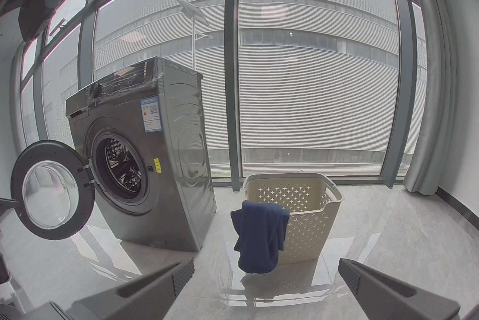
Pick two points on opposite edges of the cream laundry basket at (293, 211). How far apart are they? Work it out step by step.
Physical size ≈ 41.2 cm
Endpoints: (292, 173), (296, 262)
Apparent size = √((296 - 292)² + (262 - 173)²) = 89 px
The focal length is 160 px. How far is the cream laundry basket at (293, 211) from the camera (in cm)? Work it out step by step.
Distance from the camera = focal length · physical size / apparent size = 160 · 41.2 / 89 = 74.1 cm
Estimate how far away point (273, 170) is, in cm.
137.0
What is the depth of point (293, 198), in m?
0.78
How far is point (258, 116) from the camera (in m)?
1.16
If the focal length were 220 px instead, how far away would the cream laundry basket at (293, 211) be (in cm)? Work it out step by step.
Distance from the camera = focal length · physical size / apparent size = 220 · 41.2 / 89 = 101.8 cm
